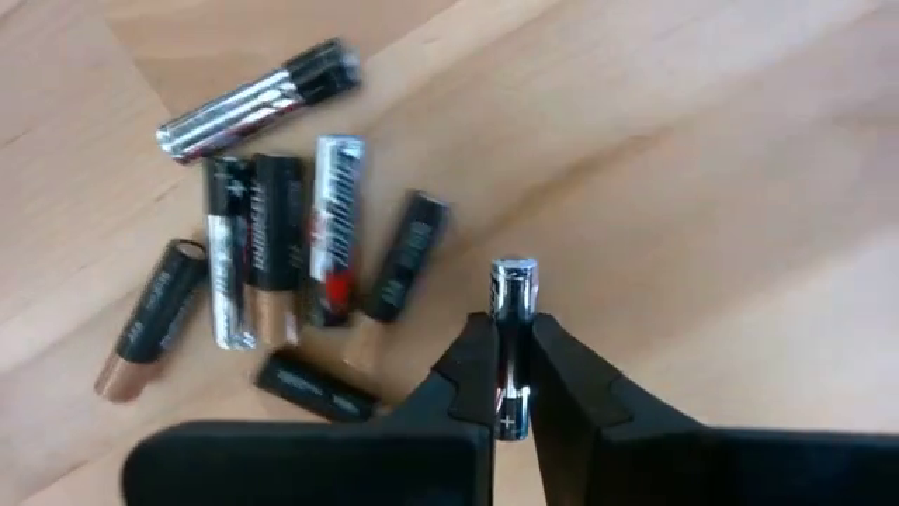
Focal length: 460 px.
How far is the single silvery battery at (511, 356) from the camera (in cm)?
10.2
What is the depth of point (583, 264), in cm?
11.4
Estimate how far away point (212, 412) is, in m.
0.122
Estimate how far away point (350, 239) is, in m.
0.105
